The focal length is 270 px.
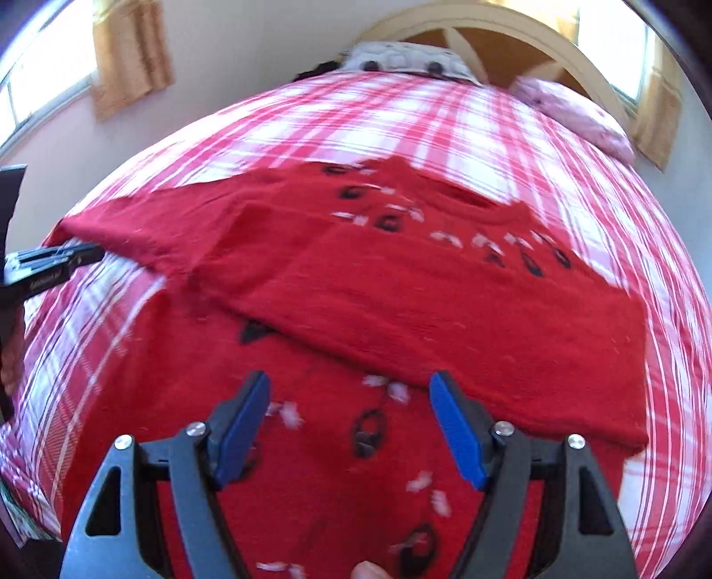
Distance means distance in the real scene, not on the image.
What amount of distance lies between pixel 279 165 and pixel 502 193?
10.66 inches

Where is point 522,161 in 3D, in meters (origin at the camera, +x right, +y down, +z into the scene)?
(0.286, -0.232, 0.333)

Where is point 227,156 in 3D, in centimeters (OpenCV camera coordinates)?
(-17.4, -21.2, 32.4)

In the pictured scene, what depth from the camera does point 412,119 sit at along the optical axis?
401mm

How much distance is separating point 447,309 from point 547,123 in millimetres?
965

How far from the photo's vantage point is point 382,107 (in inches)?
17.87

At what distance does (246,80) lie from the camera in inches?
46.09

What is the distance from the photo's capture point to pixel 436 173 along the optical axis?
272mm

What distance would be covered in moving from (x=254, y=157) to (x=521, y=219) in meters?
0.335

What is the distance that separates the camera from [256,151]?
32.5 centimetres

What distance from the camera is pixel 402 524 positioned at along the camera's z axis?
93 mm

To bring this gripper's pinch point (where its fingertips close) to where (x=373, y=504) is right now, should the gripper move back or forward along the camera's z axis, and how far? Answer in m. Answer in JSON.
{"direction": "back", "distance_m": 0.028}

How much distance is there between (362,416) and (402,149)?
316 mm

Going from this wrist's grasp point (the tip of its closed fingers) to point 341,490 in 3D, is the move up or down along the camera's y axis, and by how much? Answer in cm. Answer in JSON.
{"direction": "down", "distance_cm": 5.2}

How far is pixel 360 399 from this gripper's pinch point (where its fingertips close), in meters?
0.016

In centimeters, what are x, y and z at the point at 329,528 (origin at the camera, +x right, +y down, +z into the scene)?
(-0.9, 10.5, 9.4)

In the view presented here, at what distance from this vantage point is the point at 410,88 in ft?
2.037

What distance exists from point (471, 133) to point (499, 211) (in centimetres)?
27.3

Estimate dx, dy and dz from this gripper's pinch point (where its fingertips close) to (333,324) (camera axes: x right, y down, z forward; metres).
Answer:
(-0.009, -0.025, 0.026)

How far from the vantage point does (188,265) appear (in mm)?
188

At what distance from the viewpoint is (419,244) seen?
200 millimetres

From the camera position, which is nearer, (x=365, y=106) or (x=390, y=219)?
(x=390, y=219)

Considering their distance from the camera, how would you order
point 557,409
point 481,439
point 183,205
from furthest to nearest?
point 183,205 > point 557,409 > point 481,439

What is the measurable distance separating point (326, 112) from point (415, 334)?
1.557ft

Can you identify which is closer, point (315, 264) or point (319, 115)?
point (315, 264)

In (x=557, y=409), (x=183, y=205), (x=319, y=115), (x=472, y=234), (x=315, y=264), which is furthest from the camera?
(x=319, y=115)
